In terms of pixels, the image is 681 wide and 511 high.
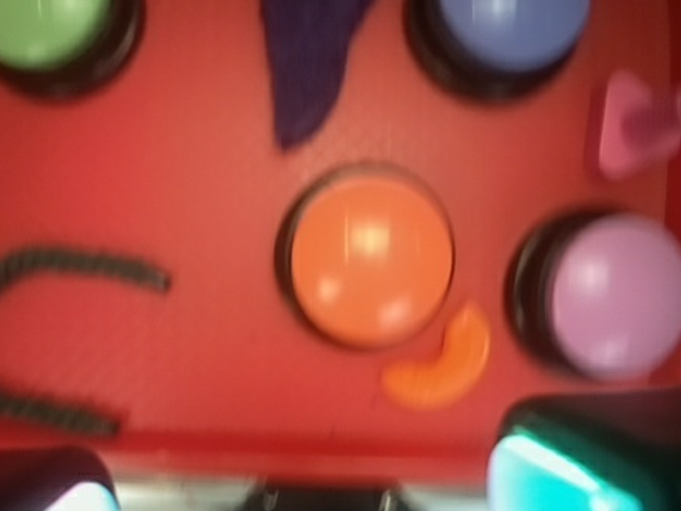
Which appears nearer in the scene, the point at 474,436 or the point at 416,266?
the point at 416,266

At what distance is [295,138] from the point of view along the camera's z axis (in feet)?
0.81

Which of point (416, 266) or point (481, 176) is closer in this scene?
point (416, 266)

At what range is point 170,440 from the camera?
0.25 metres

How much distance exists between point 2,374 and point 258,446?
13.8 centimetres

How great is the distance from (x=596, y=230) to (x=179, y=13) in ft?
0.74

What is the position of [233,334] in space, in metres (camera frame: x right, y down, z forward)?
(-0.054, 0.040, 0.254)

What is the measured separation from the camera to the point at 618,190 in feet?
0.88

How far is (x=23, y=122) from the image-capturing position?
245 millimetres

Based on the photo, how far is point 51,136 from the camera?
0.809 feet

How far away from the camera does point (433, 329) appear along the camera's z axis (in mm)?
262

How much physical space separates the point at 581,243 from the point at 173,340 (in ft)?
0.66

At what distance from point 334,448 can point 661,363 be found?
0.585ft

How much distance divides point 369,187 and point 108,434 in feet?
0.58

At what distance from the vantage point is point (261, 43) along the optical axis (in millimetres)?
255

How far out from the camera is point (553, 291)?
238 mm

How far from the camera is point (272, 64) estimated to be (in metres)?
0.25

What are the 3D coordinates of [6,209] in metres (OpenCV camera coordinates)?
(-0.168, -0.024, 0.245)

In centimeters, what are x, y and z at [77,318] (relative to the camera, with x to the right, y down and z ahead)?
(-13.3, 3.1, 24.8)

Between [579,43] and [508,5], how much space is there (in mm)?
60
